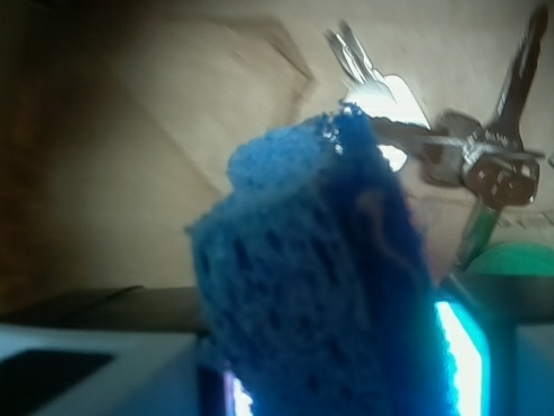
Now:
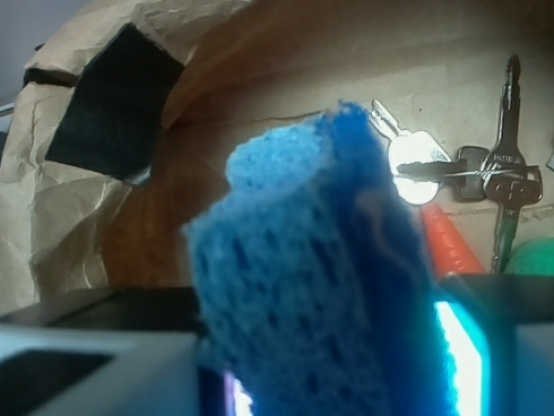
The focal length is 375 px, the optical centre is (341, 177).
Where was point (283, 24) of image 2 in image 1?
out of view
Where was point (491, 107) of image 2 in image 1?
[496, 69]
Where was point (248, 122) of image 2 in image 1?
[170, 18]
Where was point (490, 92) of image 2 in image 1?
[499, 47]
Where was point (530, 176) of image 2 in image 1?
[525, 171]
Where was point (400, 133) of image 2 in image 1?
[372, 78]
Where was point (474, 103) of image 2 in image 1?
[476, 58]
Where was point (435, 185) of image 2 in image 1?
[403, 156]
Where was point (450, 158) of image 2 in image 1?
[428, 124]
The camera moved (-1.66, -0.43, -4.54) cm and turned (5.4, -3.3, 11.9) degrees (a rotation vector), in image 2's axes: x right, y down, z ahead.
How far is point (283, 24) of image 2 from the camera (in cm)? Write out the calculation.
In image 1: out of view, so can't triangulate
Estimated depth ≈ 15.8 cm
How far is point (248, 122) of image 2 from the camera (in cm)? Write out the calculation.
In image 1: (170, 18)
Lens distortion: small
With the camera's turn undone = (170, 18) rotated by (-5.4, 3.3, -11.9) degrees = (176, 95)
Disparity in x = 176 - 248 = -72 px
Pixels from centre = 176 - 341 = -165 px
Depth = (focal length * move right - pixels from centre * move ahead) / disparity = (375 * (-1.66) - (-165) * (-4.54)) / (-72) = (-622.5 - 749.1) / (-72) = -1371.6 / (-72) = 19.0 cm
